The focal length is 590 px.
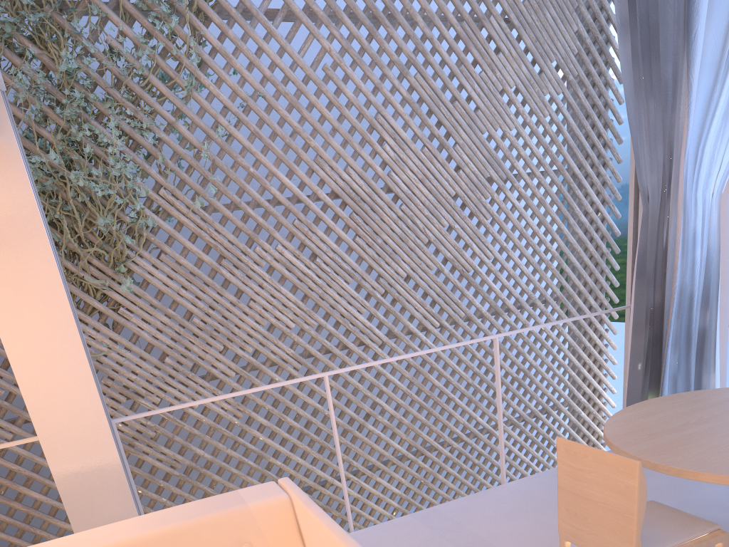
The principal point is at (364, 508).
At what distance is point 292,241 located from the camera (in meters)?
4.22

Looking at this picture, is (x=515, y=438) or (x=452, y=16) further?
(x=515, y=438)

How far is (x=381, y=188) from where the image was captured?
10.7 ft

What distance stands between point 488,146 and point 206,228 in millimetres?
1770

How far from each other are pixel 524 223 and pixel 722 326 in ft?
12.0

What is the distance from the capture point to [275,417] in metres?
4.58

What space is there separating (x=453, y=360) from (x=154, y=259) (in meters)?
2.91

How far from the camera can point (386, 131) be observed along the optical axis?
310cm

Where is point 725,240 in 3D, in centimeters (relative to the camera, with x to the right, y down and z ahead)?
(103, -77, 168)

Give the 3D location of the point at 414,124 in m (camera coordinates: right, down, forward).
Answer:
(0.27, -2.07, 3.15)

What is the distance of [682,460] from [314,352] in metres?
2.44

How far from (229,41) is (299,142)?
0.68 metres

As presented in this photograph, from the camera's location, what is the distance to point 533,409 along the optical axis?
416 cm

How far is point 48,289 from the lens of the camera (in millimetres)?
1221

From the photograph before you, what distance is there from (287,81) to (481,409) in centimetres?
212

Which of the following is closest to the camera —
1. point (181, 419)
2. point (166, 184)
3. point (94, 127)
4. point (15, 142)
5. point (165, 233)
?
point (15, 142)

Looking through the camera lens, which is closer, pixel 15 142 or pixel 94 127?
pixel 15 142

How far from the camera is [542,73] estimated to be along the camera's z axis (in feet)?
11.3

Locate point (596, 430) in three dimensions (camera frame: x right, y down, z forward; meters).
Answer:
(1.80, -0.61, 4.56)

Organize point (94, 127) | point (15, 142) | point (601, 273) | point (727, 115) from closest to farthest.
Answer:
point (15, 142) → point (727, 115) → point (94, 127) → point (601, 273)

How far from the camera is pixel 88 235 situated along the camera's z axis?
2.56 meters

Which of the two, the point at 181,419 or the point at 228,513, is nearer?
the point at 228,513

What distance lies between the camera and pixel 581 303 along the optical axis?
4.10 meters
